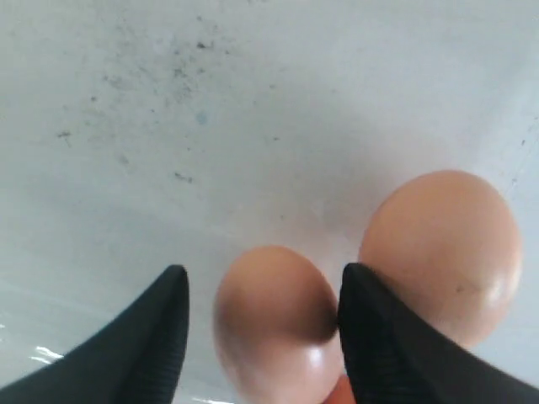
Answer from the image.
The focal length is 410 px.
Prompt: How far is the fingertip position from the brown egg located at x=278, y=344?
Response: approx 1.5 cm

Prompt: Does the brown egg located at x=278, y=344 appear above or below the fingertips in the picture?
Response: below

